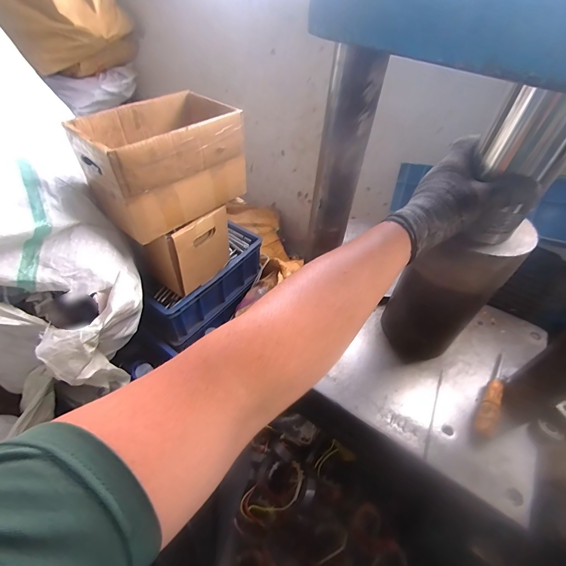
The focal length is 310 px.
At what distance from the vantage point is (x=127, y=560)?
160 mm

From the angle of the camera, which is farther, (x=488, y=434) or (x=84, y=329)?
(x=84, y=329)

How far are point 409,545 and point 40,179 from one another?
1.034 m

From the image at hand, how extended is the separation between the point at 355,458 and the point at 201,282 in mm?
589

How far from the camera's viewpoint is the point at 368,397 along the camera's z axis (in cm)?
50.4

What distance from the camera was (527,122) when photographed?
0.311m

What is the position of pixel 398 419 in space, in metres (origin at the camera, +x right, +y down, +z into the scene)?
(0.181, 0.214, 0.481)

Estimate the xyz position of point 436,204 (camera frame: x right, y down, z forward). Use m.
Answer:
(0.167, -0.086, 0.337)

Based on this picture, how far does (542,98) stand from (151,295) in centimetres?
83.6

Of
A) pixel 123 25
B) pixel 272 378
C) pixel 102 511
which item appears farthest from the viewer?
pixel 123 25

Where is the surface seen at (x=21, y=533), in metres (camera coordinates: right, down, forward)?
(-0.117, 0.112, 0.138)

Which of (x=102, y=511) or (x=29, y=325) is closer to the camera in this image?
(x=102, y=511)

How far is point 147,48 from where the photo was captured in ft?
3.956

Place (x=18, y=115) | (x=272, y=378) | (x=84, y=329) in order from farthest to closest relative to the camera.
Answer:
(x=18, y=115)
(x=84, y=329)
(x=272, y=378)

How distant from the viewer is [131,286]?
0.627 meters

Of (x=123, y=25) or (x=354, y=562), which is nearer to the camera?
(x=354, y=562)

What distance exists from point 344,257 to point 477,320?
0.482 meters

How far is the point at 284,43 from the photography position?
3.101ft

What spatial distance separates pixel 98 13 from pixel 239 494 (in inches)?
55.55

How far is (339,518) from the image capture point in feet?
2.166

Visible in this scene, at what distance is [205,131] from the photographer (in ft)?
2.024

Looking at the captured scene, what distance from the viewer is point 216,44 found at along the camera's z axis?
3.506 ft

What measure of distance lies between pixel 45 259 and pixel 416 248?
24.66 inches
